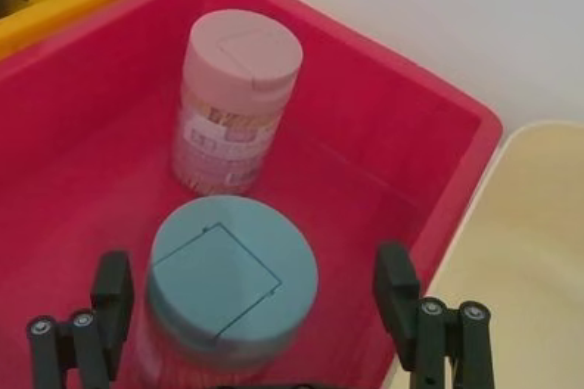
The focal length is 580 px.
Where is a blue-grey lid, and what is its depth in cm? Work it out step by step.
Position in the image: (232, 271)
Endpoints: (156, 234), (299, 322)
Size in the image = sqrt((299 - 156)^2 + (322 - 234)^2) = 168 px
Real size: about 4.7 cm
Depth = focal length * real size / size in the image = 580 * 4.7 / 168 = 16.2 cm
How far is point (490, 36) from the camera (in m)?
0.354
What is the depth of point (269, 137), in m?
0.265
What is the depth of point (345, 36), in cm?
29.5
